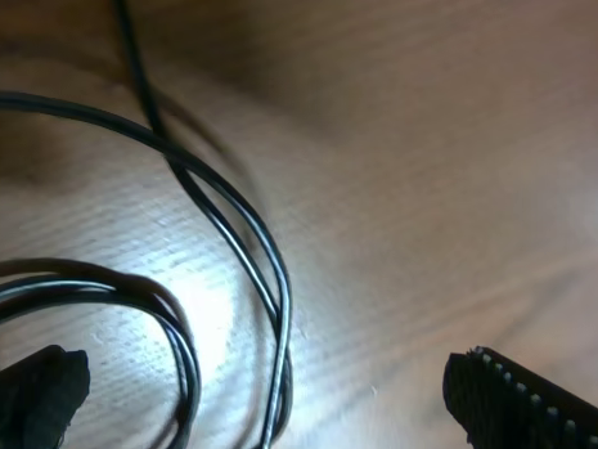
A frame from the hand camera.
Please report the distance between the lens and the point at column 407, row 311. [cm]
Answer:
20.1 cm.
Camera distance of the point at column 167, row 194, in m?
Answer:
It's 0.144 m away.
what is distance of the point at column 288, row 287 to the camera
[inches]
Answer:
It's roughly 6.2 in from the lens.
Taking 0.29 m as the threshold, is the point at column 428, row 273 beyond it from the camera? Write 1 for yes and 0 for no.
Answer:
0
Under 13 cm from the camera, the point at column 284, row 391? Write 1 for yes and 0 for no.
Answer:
0
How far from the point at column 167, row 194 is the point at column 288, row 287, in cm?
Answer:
Somewhere around 5.5 cm.
